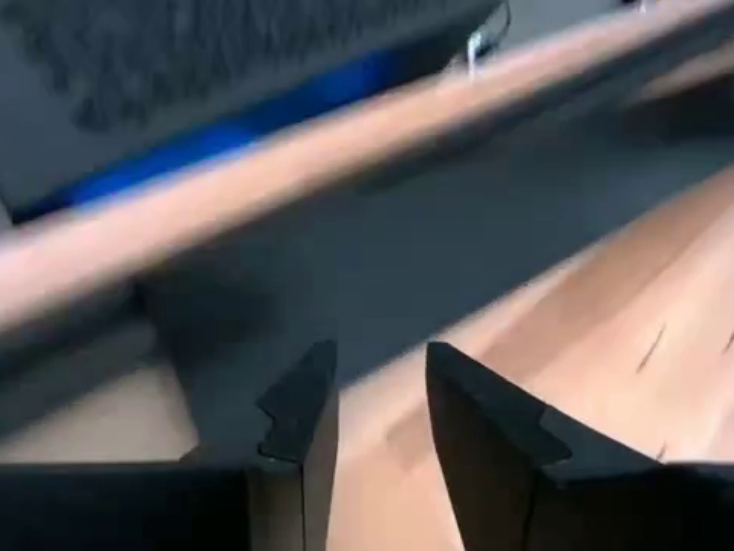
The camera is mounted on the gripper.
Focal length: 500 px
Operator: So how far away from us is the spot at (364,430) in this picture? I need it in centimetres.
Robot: 14.3 centimetres
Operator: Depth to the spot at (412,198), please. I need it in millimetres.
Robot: 178 millimetres
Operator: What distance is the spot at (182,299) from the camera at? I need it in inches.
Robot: 5.1 inches
